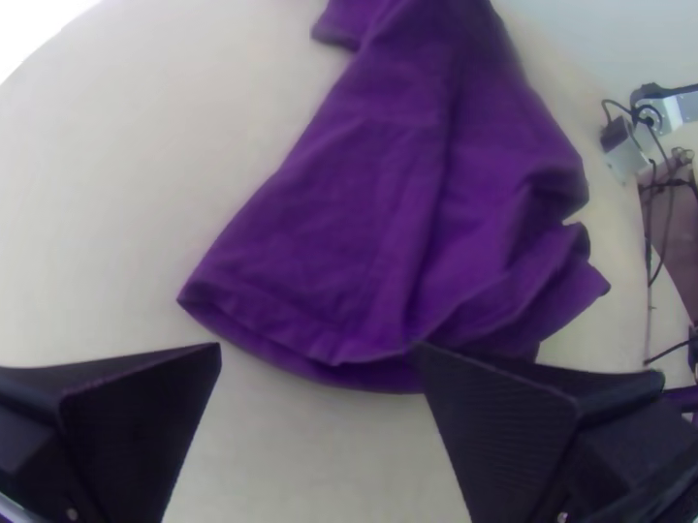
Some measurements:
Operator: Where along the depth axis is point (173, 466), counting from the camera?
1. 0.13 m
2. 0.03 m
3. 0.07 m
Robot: 3. 0.07 m
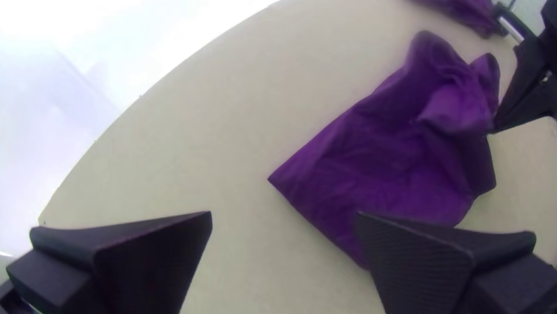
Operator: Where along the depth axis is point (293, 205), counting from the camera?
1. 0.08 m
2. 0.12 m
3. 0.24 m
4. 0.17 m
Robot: 3. 0.24 m
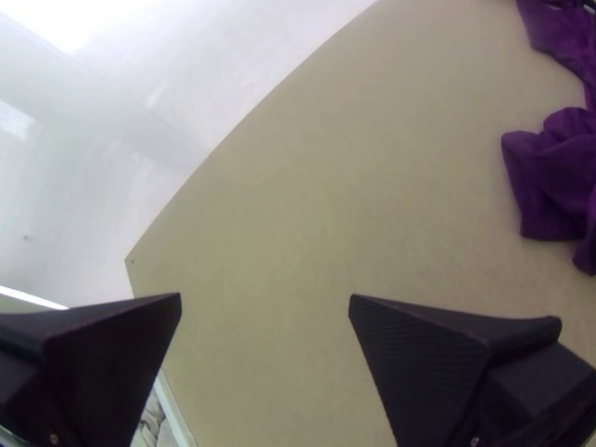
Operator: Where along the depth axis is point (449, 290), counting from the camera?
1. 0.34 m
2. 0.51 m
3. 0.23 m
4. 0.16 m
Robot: 3. 0.23 m
